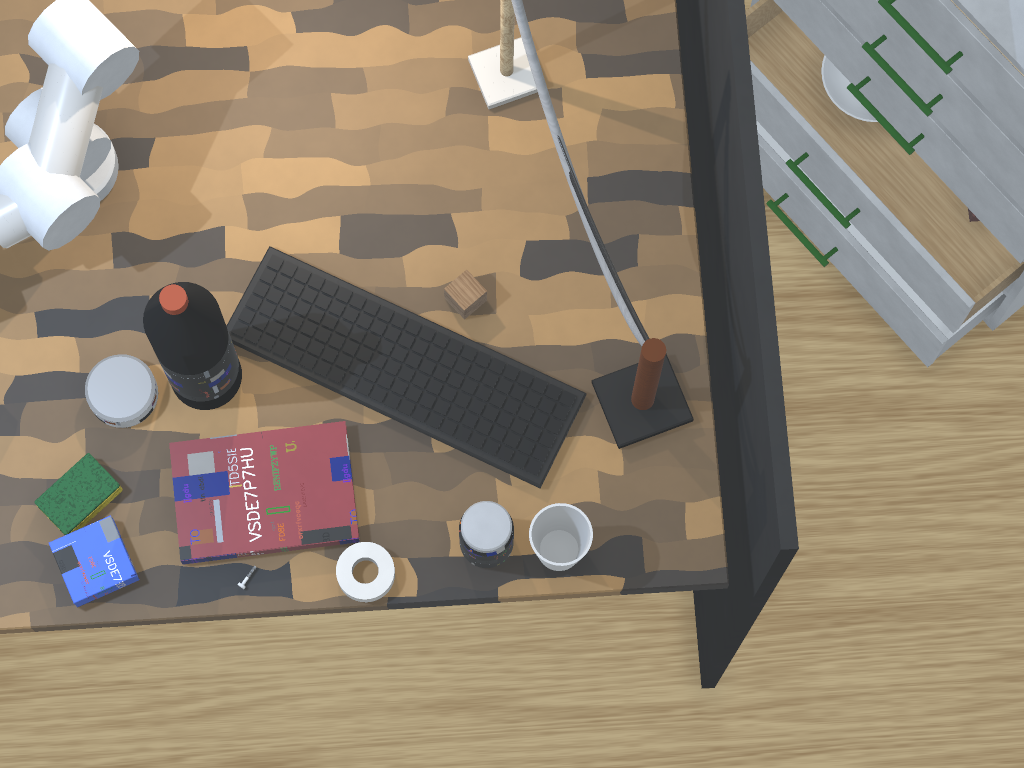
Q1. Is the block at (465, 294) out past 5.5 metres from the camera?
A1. no

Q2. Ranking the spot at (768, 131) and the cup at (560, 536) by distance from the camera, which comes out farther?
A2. spot at (768, 131)

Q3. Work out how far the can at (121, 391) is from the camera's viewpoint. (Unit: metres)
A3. 2.85

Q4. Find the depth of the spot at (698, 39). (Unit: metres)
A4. 3.10

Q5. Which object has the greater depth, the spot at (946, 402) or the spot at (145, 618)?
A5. spot at (946, 402)

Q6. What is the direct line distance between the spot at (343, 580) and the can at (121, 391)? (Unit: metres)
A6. 0.35

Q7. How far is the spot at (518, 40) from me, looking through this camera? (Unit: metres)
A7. 3.00

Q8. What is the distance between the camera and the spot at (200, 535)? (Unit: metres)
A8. 2.82

